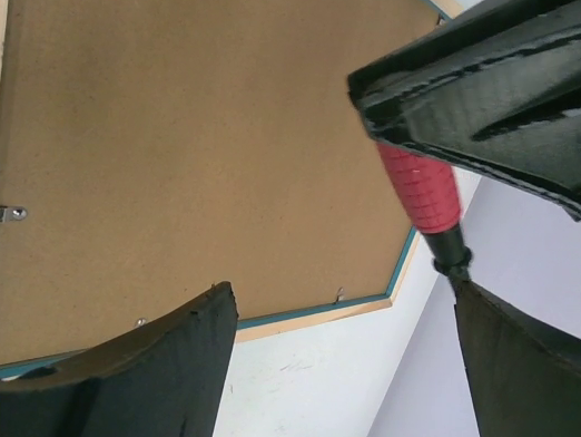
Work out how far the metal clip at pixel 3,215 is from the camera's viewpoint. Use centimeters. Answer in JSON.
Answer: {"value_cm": 21.8}
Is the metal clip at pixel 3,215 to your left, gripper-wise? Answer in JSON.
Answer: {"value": true}
